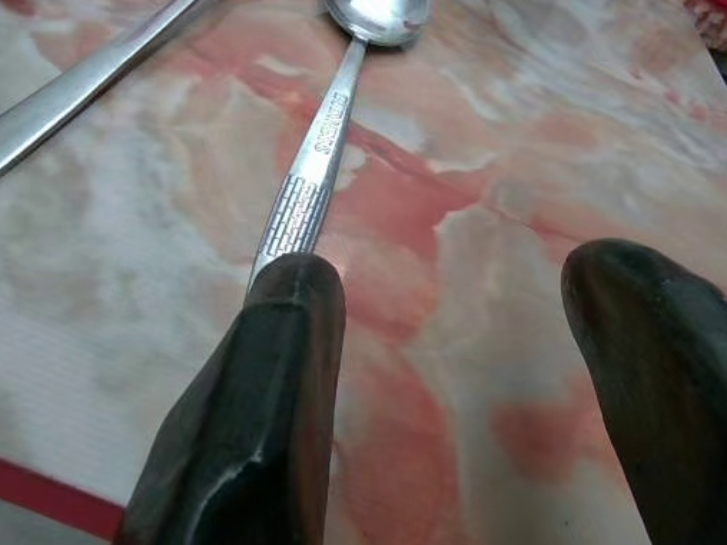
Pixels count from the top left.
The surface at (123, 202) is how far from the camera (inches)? 5.0 inches
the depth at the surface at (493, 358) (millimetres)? 133 millimetres
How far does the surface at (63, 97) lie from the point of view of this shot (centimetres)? 13.9 centimetres
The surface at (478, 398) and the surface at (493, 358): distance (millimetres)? 13 millimetres
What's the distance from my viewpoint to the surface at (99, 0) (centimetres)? 17.3 centimetres
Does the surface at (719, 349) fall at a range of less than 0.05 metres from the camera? no
